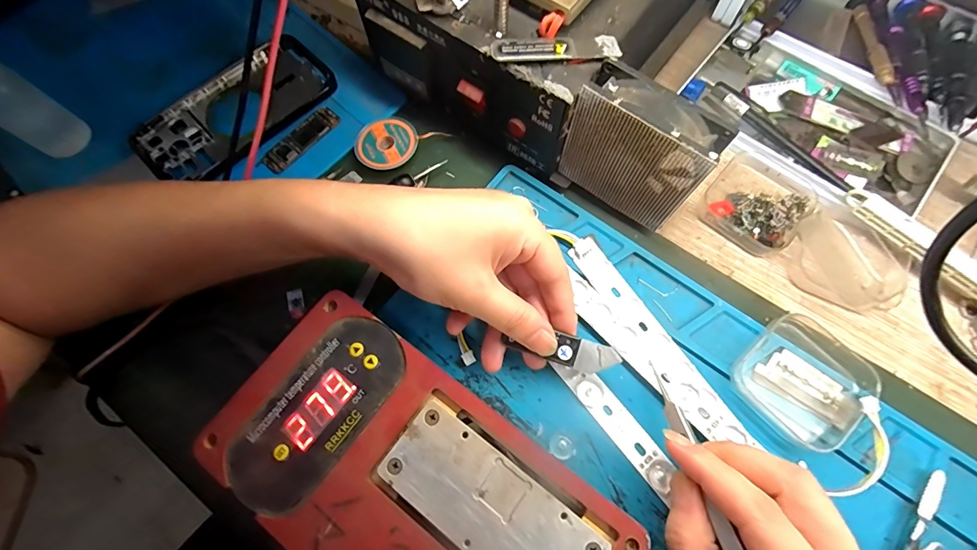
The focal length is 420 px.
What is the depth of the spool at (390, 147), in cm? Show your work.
Opposite edges: (354, 144), (418, 144)
True size ≈ 4.7 cm
Size in pixels = 418 − 354 = 64 px
Depth = focal length × true size / size in pixels = 420 × 4.7 / 64 = 30.8 cm
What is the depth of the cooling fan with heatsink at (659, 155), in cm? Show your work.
Opposite edges: (576, 95), (710, 172)
True size ≈ 9.5 cm
Size in pixels = √((710 − 576)² + (172 − 95)²) = 155 px
Depth = focal length × true size / size in pixels = 420 × 9.5 / 155 = 25.7 cm
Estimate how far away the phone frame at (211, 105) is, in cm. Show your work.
Opposite edges: (151, 171), (315, 56)
True size ≈ 15.3 cm
Size in pixels = √((315 − 151)² + (171 − 56)²) = 200 px
Depth = focal length × true size / size in pixels = 420 × 15.3 / 200 = 32.1 cm
